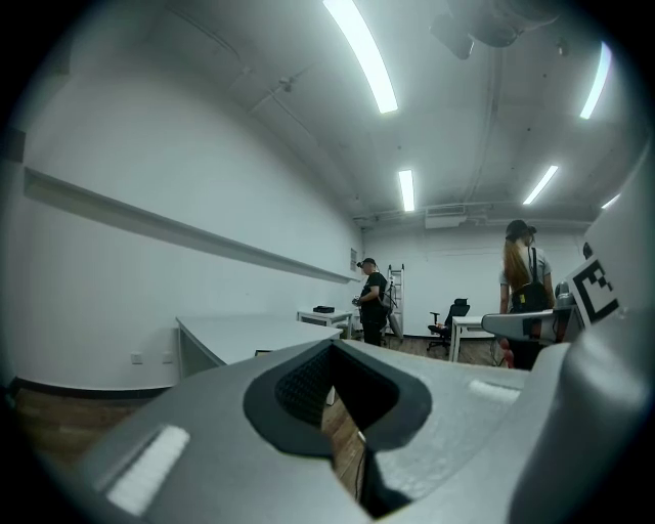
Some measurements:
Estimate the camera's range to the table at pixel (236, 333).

86.8 centimetres from the camera.

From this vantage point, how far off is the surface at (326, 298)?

I'd estimate 279.0 centimetres.

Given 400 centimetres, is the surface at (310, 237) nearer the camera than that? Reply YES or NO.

YES

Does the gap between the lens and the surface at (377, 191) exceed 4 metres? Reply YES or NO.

NO

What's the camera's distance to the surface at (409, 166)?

Somewhere near 225.2 centimetres.

